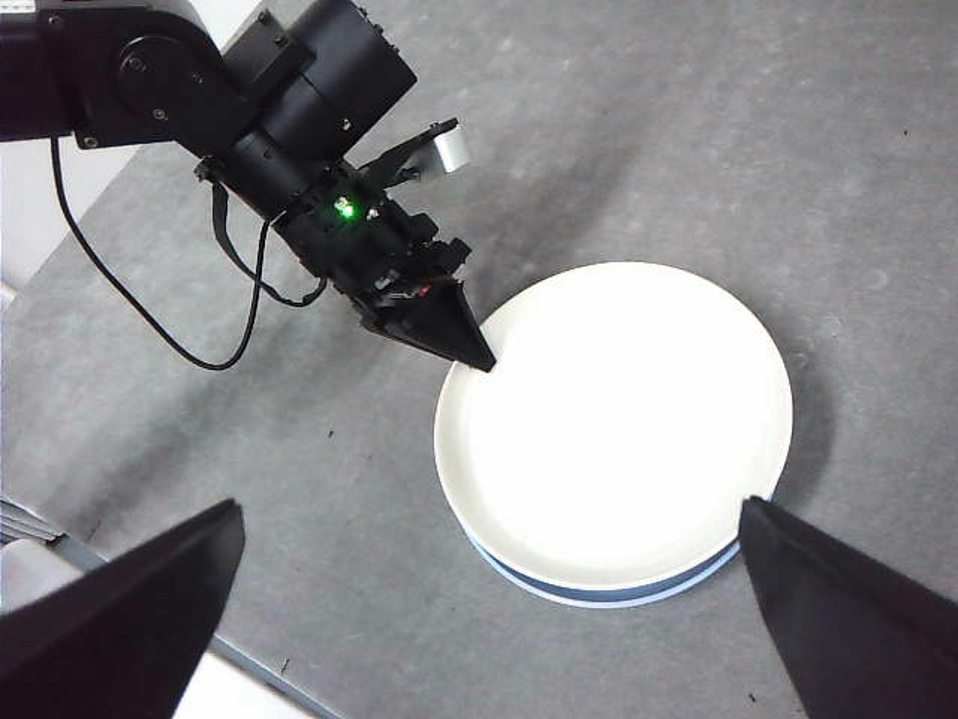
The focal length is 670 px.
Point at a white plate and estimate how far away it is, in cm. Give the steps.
Position in the image: (614, 420)
Edges: (452, 508), (775, 346)
Size in the image = √((775 - 452)² + (508 - 346)²) = 361 px
Physical size ≈ 20.7 cm
Depth = focal length × physical size / size in the image = 670 × 20.7 / 361 = 38.4 cm
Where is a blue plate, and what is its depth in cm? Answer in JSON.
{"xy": [602, 596], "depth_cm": 35.7}
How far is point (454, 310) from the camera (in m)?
0.408
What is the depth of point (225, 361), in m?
0.577
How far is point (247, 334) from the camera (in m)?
0.548
